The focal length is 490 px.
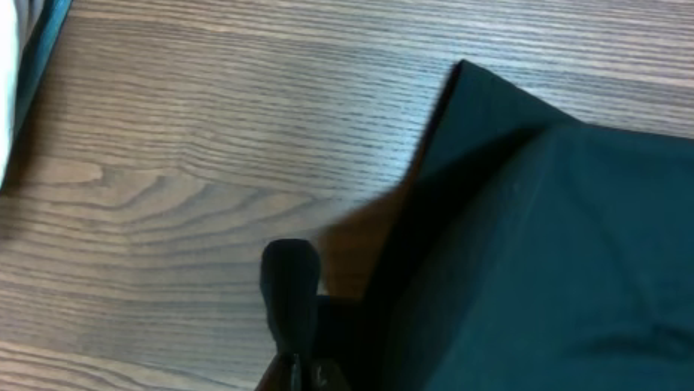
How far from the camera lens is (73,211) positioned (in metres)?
0.289

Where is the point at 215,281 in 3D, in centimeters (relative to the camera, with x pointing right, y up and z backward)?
(-8.2, -5.3, -29.4)

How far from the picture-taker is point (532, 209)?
0.297 metres

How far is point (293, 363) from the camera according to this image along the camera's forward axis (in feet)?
0.283

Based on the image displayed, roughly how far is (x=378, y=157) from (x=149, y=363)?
7.60 inches

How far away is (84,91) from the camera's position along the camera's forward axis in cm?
28.6

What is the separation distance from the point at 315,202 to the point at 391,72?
89mm

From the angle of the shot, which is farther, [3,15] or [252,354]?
[252,354]

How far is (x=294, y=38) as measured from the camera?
0.287 metres

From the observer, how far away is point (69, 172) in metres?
0.288

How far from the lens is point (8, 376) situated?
0.966 ft

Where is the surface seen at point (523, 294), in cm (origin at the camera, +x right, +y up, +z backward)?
(10.6, -6.0, -30.2)

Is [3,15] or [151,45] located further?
[151,45]

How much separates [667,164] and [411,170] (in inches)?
5.74

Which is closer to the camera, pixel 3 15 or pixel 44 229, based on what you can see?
pixel 3 15

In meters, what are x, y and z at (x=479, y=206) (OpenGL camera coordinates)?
(0.078, -0.007, -0.294)

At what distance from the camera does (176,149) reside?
28.9cm

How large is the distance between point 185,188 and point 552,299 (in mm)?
233

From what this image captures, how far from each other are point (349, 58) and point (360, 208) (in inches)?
3.47

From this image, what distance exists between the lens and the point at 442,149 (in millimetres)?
291

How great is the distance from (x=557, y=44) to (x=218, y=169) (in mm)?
211
